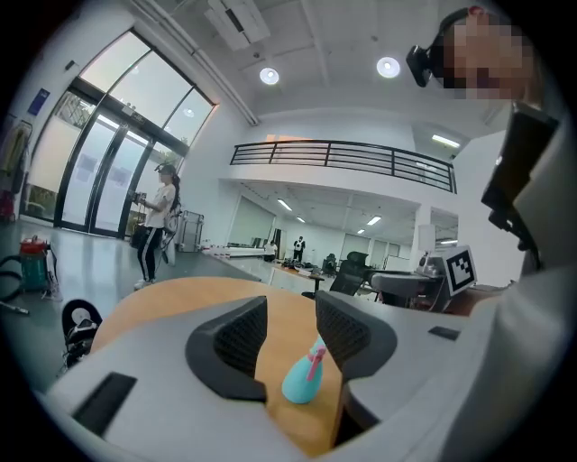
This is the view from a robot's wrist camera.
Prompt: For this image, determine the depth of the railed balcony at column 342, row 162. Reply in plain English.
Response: Around 2.75m.

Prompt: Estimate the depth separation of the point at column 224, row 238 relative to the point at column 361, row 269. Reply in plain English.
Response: by 2.98m

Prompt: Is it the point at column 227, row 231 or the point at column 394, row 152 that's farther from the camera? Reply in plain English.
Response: The point at column 227, row 231.

